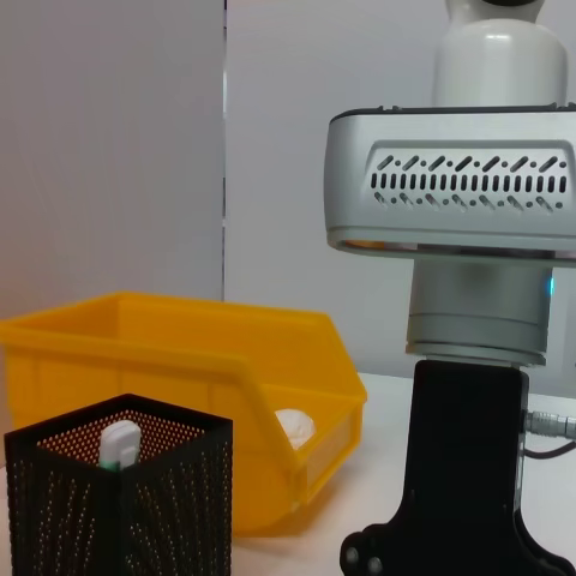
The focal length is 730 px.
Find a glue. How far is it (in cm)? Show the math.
Position in the image: (120, 443)
Edge pixels: (118, 470), (121, 420)
Size in the image = √((121 - 118)² + (470 - 420)²) = 50 px
True size ≈ 2.0 cm
Depth = focal length × true size / size in the image = 730 × 2.0 / 50 = 29.2 cm
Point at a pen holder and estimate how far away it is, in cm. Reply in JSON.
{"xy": [120, 491], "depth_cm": 29.4}
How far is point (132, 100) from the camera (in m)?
0.676
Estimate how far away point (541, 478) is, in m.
0.571
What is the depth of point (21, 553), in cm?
33.1
